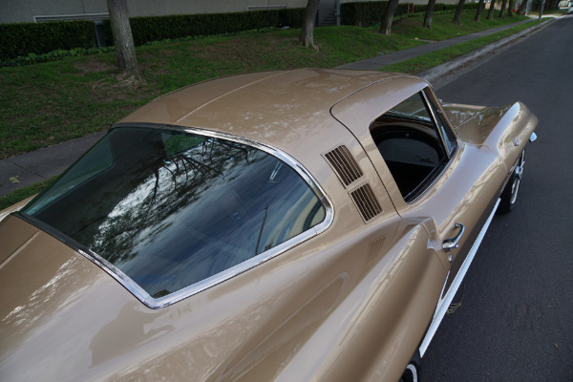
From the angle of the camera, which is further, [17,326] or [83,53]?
[83,53]

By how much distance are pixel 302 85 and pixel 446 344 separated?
1.81 metres

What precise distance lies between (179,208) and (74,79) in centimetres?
803

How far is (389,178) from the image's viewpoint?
6.63 feet

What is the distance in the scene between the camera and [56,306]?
4.26 feet

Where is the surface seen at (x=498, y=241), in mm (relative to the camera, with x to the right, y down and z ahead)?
(1864, 442, 3531)

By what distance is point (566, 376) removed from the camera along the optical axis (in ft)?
7.33

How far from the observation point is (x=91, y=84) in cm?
814

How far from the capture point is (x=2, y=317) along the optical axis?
1.29m

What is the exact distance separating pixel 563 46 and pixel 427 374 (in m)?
20.2

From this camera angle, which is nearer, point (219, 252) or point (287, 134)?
point (219, 252)

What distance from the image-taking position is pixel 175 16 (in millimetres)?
13234

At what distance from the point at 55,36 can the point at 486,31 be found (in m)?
24.1

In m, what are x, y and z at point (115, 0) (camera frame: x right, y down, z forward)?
(-3.33, -3.70, 7.78)

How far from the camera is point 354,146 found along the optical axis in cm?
193

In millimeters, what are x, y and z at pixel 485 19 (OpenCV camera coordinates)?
(17390, -14971, 35000)

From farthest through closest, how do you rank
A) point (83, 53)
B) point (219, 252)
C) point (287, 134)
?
point (83, 53), point (287, 134), point (219, 252)

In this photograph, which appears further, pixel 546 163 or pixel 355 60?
pixel 355 60

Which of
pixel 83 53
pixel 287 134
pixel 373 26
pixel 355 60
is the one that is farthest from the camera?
pixel 373 26

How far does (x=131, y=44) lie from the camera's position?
829cm

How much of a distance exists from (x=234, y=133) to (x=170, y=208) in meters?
0.45

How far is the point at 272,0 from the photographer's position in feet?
62.2

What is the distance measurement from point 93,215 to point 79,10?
1323 centimetres
